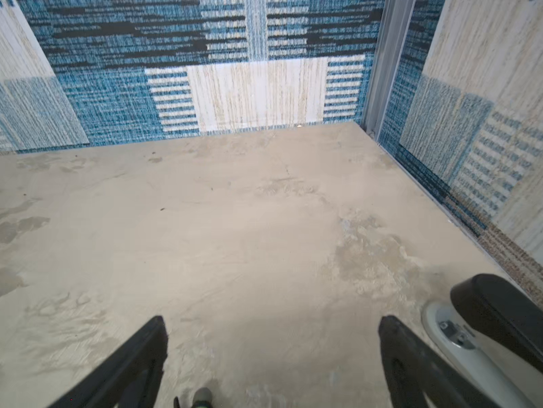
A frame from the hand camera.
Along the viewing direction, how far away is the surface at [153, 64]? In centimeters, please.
38.9 centimeters
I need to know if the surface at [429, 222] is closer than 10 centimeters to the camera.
nope
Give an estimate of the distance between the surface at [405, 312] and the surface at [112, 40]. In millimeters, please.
520 millimeters
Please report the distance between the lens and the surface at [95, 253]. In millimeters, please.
243 millimeters
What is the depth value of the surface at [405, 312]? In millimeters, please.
191 millimeters
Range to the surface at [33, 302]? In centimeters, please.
20.5 centimeters
